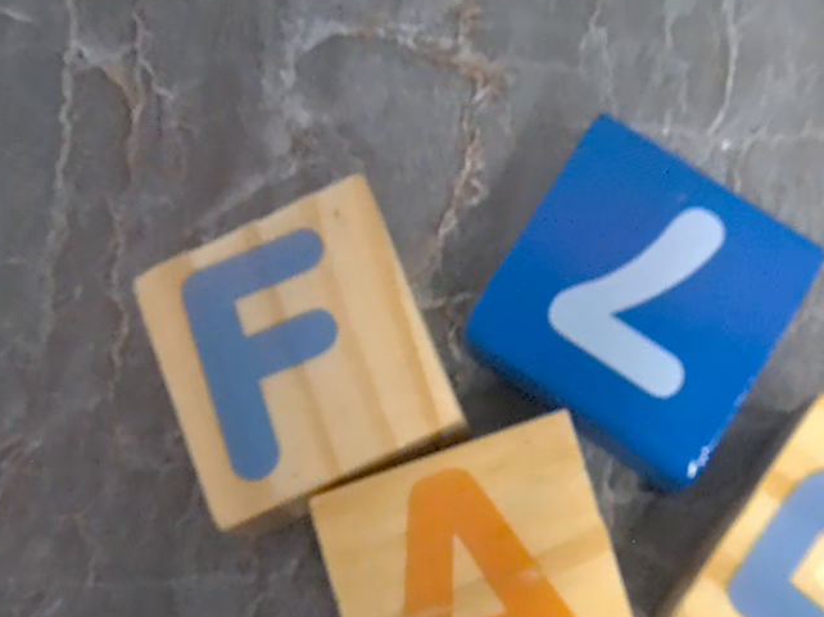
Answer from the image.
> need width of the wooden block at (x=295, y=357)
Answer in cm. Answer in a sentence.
To grasp the wooden block at (x=295, y=357), the gripper must open about 2.9 cm.
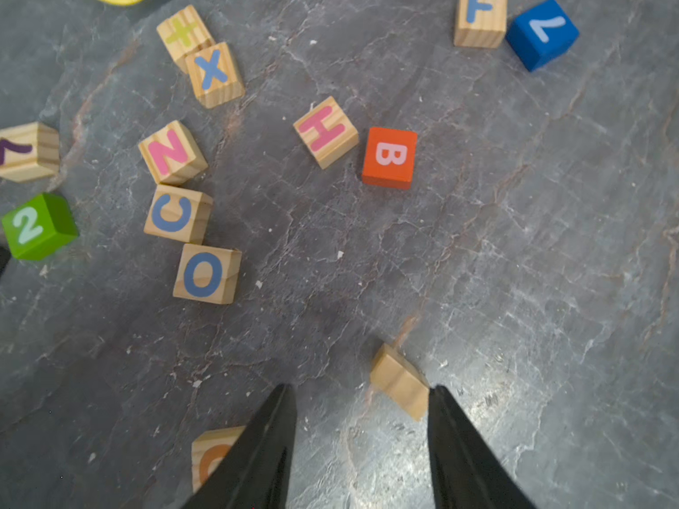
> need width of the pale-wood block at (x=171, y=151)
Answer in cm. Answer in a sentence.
To grasp the pale-wood block at (x=171, y=151), the gripper must open about 3.2 cm.
